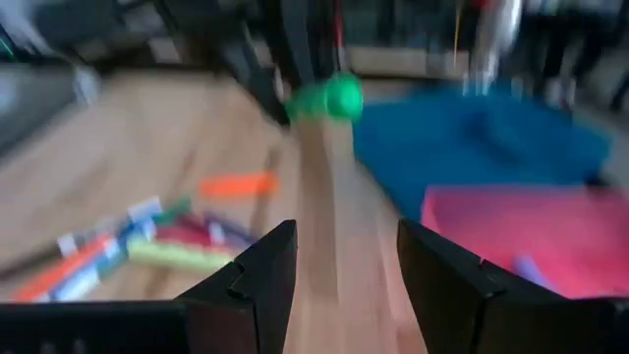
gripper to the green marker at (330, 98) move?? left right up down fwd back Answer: left: 7 millimetres, then up: 39 millimetres, then forward: 41 millimetres
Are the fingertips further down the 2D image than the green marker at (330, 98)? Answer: yes
